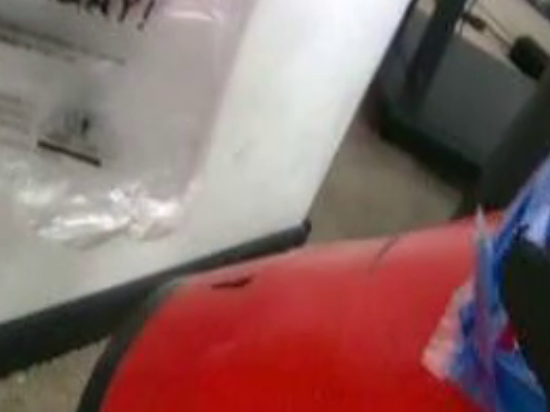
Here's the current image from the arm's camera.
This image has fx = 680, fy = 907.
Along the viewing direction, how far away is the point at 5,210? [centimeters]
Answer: Approximately 38.4cm.
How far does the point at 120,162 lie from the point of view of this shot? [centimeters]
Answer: Maybe 39.3cm.
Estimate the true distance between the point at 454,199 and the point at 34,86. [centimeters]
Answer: It comes to 94.0cm.
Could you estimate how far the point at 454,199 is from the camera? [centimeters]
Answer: Estimated at 119.2cm.
